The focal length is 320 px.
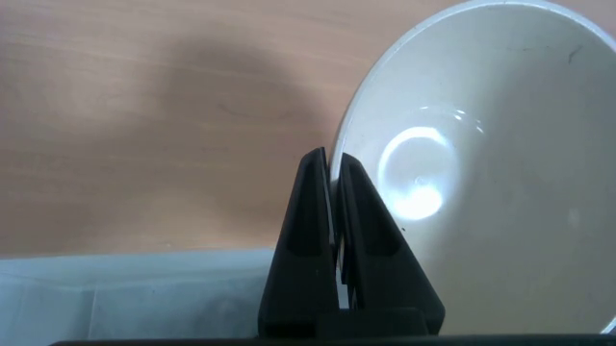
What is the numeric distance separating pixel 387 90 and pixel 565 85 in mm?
81

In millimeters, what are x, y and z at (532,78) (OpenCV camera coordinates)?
(104, -46, 144)

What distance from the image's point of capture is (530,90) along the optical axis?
0.15 metres

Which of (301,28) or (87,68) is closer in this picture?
(87,68)

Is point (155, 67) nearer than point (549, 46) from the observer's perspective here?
No

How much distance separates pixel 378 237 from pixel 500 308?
109mm

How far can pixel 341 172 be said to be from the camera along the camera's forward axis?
103mm

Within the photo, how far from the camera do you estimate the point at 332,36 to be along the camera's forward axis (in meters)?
0.27

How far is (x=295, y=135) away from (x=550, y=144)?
0.14m

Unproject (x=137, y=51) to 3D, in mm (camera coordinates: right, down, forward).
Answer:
(-104, -77, 191)

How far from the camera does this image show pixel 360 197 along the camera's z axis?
0.09 meters

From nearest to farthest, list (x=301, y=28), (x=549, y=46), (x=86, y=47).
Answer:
(x=549, y=46) → (x=86, y=47) → (x=301, y=28)

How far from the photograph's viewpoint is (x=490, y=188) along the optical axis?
0.17 meters

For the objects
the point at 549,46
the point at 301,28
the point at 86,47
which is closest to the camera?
the point at 549,46

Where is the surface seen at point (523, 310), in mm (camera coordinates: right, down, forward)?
(100, 62, 145)

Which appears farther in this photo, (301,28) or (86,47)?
(301,28)

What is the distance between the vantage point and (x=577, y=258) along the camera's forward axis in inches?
5.71

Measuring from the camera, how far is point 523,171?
0.530ft

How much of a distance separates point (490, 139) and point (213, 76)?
17.0cm

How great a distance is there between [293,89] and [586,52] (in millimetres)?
159

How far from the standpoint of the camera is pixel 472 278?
159mm

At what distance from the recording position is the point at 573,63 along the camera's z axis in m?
0.13

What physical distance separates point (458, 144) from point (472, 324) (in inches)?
3.50
